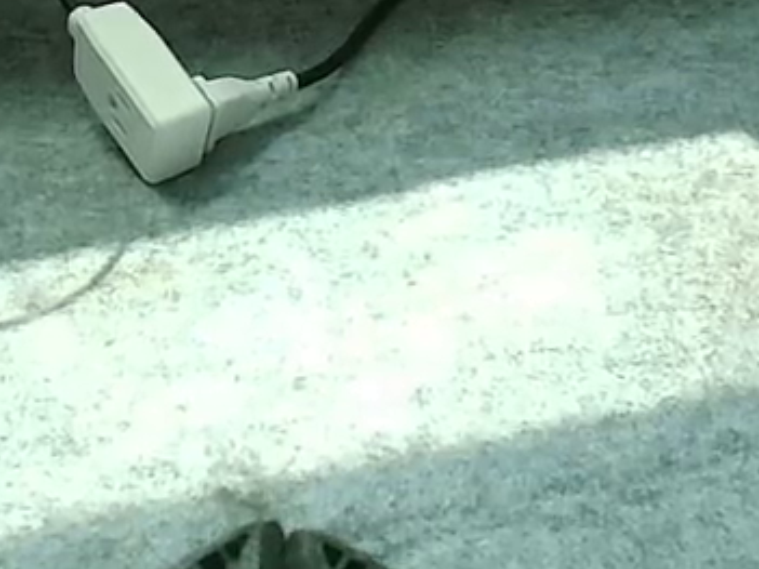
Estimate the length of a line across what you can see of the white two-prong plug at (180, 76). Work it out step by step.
Physical span ≈ 4.8 cm
Opposite edges: (127, 5), (224, 135)
Span in pixels = √((224 − 127)² + (135 − 5)²) = 162 px
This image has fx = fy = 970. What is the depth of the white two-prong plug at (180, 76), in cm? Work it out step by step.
Depth = focal length × physical span / span in pixels = 970 × 4.8 / 162 = 28.7 cm
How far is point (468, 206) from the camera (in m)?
0.295
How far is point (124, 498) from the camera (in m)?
0.225
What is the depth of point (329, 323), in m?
0.262
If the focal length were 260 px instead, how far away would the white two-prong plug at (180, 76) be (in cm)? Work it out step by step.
Depth = focal length × physical span / span in pixels = 260 × 4.8 / 162 = 7.7 cm
